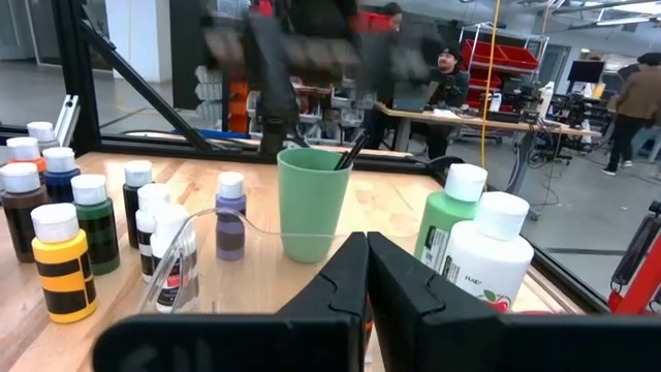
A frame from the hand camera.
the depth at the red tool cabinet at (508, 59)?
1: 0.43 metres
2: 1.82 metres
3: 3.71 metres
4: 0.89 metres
3
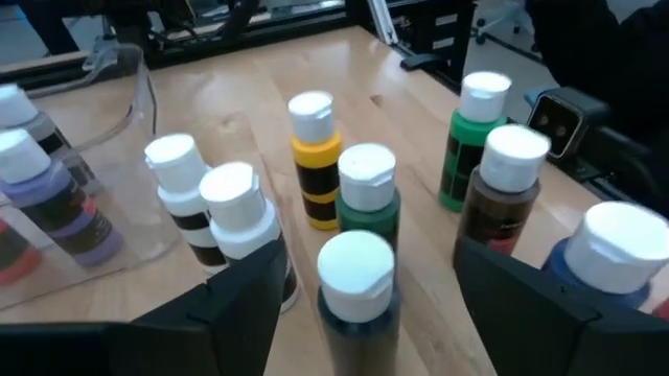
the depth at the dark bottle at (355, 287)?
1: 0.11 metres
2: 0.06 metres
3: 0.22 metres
1
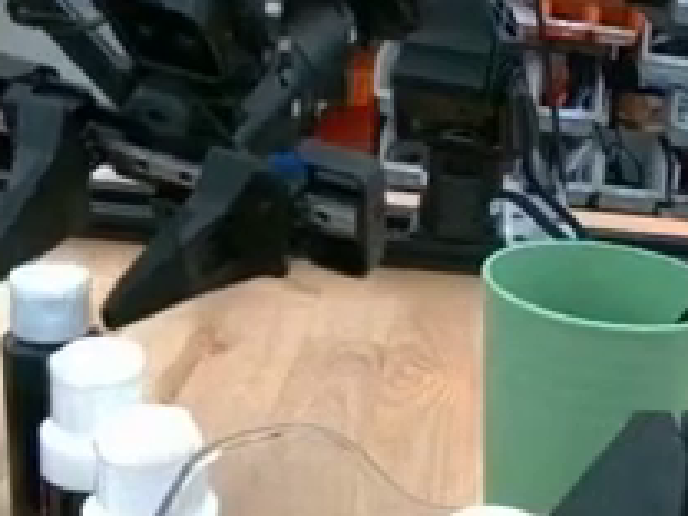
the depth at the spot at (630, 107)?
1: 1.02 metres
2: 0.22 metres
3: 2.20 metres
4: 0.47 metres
3
